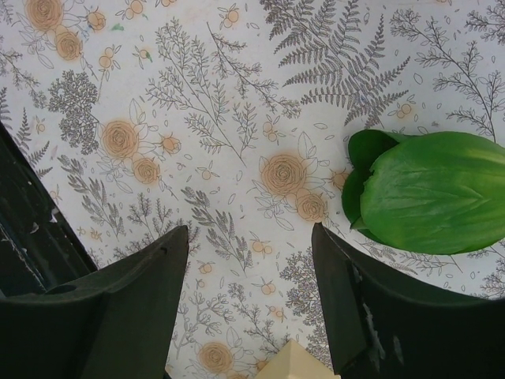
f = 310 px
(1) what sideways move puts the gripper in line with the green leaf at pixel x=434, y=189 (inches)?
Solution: right 5.1
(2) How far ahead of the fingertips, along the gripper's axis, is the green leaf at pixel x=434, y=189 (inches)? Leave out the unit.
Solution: 2.4
